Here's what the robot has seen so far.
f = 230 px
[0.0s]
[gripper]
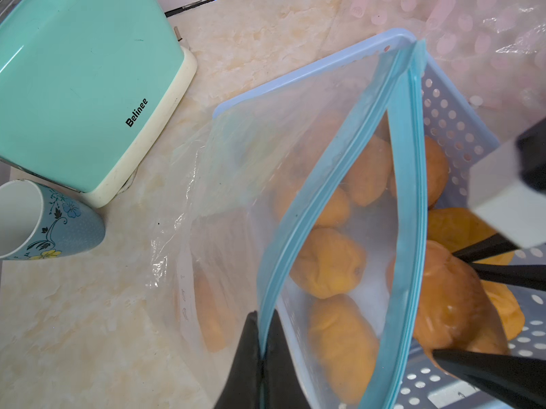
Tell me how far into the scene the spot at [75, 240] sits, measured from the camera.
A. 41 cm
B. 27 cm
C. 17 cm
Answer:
B
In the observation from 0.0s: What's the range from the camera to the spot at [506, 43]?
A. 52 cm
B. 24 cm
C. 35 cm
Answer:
C
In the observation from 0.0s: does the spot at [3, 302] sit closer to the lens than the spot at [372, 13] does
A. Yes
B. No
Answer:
A
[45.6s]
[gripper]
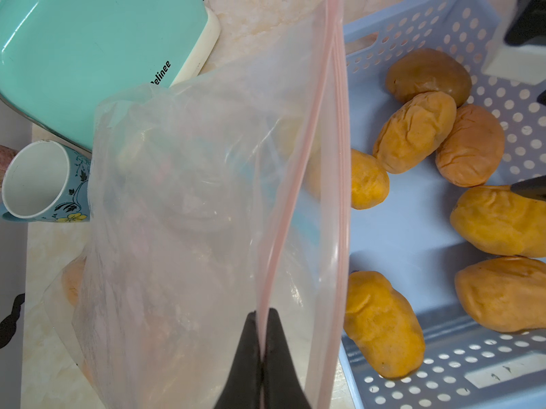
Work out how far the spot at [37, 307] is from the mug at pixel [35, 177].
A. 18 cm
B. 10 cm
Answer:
A
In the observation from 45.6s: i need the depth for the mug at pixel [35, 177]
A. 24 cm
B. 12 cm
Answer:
A
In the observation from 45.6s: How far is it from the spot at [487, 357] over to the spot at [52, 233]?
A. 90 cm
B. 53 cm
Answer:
B
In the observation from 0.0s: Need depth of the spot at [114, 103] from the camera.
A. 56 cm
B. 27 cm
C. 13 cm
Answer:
B
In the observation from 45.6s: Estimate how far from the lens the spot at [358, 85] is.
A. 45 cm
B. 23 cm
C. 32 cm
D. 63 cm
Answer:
C
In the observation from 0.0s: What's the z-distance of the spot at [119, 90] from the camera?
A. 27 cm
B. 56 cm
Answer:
A
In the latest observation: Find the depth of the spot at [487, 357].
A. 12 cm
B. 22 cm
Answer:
B
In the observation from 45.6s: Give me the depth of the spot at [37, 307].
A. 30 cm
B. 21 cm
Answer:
A
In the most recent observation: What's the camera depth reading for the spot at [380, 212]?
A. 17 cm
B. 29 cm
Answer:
B
